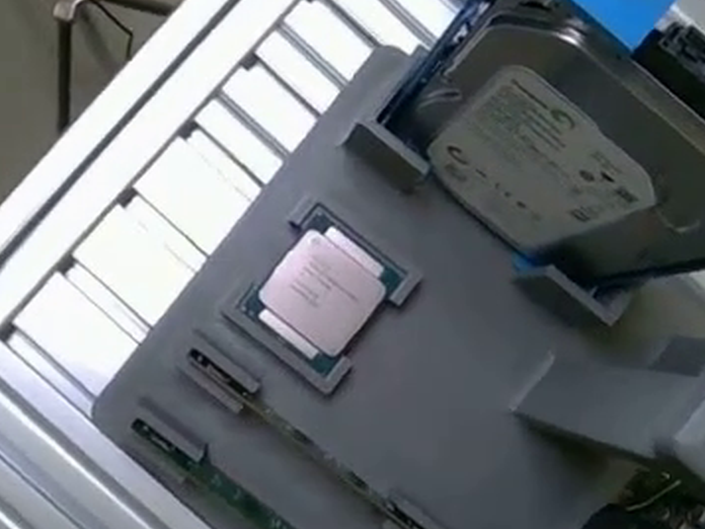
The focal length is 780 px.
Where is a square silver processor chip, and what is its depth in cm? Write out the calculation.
Pixel: (318, 291)
Opposite edges: (284, 257), (364, 321)
Size in pixels = √((364 - 284)² + (321 - 257)²) = 102 px
True size ≈ 4.2 cm
Distance from the camera = focal length · true size / size in pixels = 780 · 4.2 / 102 = 32.1 cm
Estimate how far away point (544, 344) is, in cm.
33.5
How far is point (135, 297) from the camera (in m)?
0.342
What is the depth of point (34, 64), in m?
1.211
